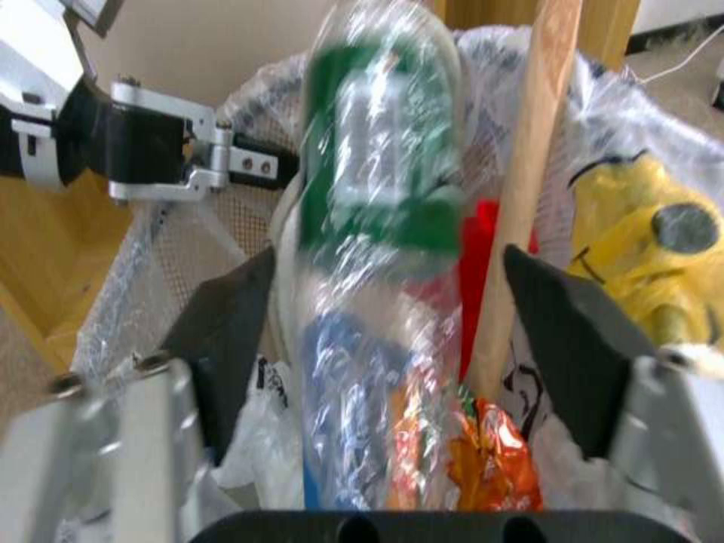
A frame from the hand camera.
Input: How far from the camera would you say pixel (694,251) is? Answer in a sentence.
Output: In this image, the depth of pixel (694,251) is roughly 101 millimeters.
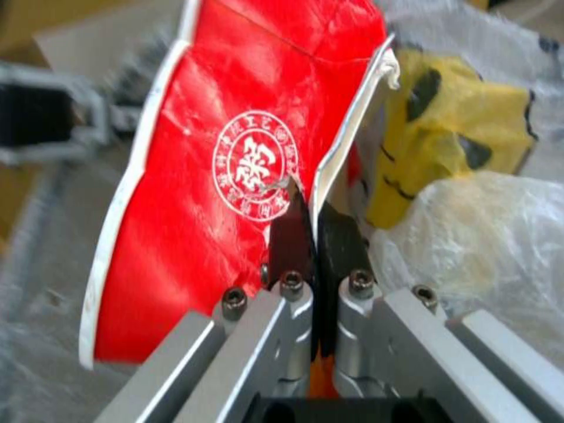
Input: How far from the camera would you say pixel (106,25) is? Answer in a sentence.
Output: In this image, the depth of pixel (106,25) is roughly 359 millimeters.
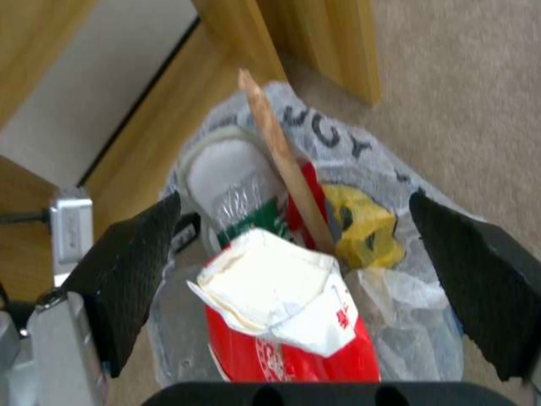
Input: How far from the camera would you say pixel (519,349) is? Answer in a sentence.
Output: In this image, the depth of pixel (519,349) is roughly 72 millimeters.
